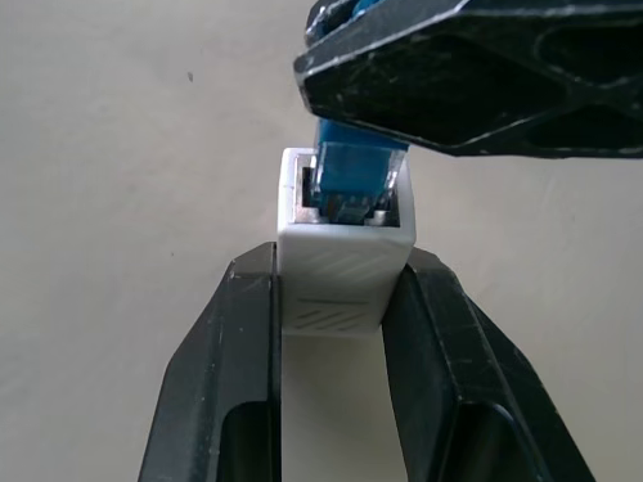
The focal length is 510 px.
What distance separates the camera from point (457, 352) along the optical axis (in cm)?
6.7

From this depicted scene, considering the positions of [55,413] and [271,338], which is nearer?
[271,338]

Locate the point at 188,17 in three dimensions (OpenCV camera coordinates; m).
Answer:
(-0.035, -0.059, 0.131)

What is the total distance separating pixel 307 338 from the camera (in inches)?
3.98

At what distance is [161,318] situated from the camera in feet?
0.33

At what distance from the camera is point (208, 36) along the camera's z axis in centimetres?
13.0

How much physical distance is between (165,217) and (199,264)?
1.3cm

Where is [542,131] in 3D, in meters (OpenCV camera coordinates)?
(0.025, -0.013, 0.059)

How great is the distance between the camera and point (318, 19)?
0.222 feet

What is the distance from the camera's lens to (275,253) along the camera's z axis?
0.292ft

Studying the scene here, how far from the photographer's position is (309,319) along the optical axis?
3.69 inches

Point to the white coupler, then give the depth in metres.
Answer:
(346, 267), 0.084 metres

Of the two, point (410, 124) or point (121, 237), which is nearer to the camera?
point (410, 124)

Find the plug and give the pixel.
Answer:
(354,178)

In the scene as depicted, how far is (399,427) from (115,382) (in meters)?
0.05

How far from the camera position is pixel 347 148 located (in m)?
0.07

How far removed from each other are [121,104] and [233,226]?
0.134 ft

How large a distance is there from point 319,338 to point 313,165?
0.04 m

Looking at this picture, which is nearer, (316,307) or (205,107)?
(316,307)
